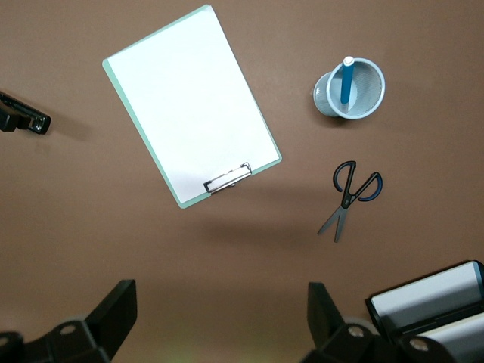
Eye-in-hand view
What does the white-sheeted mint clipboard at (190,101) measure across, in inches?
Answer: About 8.7 in across.
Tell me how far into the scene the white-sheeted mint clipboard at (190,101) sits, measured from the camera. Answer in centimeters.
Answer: The depth is 53.8 cm.
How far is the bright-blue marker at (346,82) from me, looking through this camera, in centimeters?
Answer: Around 44.9 cm.
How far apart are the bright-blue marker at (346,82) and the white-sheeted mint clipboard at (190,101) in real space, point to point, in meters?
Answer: It's about 0.271 m.
